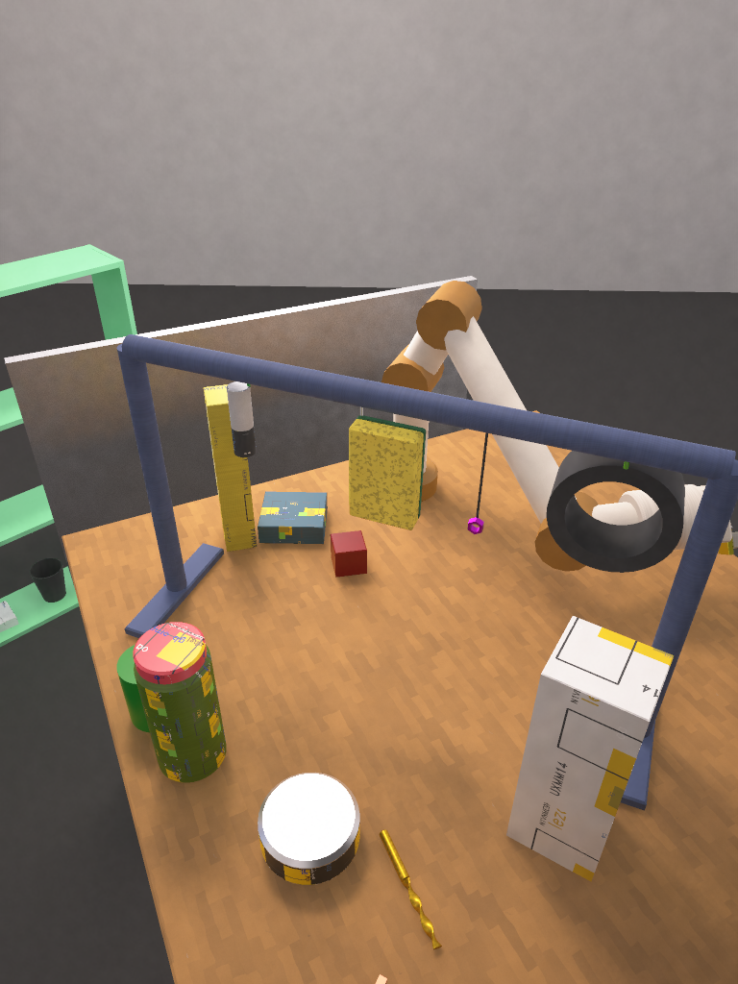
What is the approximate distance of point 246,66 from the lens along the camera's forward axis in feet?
11.176

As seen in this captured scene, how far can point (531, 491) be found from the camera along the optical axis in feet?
2.670

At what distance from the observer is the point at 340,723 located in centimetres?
72.9

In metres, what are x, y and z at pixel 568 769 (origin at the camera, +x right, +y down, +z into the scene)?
(0.148, 0.206, 0.549)

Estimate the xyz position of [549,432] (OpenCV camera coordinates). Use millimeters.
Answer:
(138, -45, 564)

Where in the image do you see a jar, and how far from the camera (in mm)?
[180,701], 604 mm

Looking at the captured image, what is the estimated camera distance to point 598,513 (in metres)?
0.800

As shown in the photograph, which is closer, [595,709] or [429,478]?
[595,709]

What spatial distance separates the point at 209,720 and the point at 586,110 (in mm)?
3669

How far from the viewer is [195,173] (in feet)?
12.082

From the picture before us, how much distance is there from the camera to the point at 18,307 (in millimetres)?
3739

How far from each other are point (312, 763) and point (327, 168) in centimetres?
350.4

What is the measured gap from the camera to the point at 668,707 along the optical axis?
0.747 m

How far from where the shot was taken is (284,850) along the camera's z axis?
0.589m

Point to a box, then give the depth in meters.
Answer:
(293,518), 0.950 meters

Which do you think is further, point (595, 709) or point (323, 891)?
point (323, 891)

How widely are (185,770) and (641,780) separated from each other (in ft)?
1.345

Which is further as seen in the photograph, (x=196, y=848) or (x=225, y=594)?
(x=225, y=594)

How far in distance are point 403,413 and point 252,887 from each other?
0.405 m
